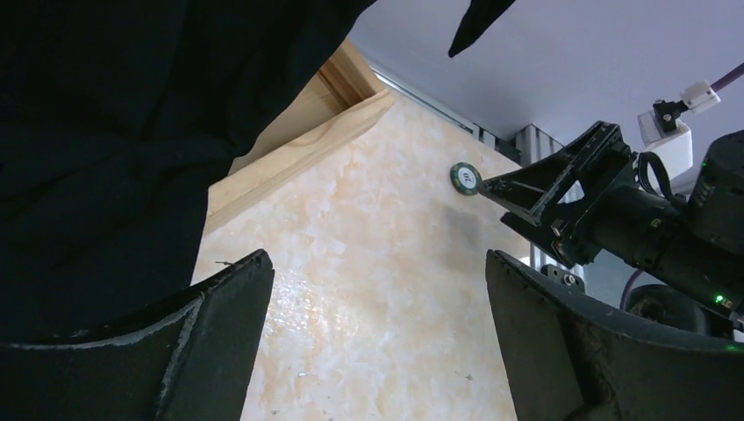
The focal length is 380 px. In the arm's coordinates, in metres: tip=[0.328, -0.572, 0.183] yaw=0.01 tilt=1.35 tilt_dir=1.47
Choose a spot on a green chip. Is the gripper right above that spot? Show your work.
Green chip: at (466, 179)
Where the gripper would land: (279, 323)
Gap right in the picture ≈ 0.197 m
Gap up in the picture ≈ 0.176 m
Picture right, in the arm's axes = (cos(yaw), sin(yaw)) = (cos(0.01), sin(0.01)) = (1.000, 0.010)
Picture up, in the arm's axes = (-sin(yaw), cos(yaw)) = (-0.010, 1.000)
Move = gap right · picture right + gap up · picture up = 0.197 · (1.000, 0.010) + 0.176 · (-0.010, 1.000) = (0.195, 0.178) m
New position = tip + move = (0.328, -0.572) + (0.195, 0.178) = (0.523, -0.394) m
Length of the move = √(0.195² + 0.178²) = 0.264 m
Lined up (within 0.02 m)? 0.264 ≥ 0.02, so no
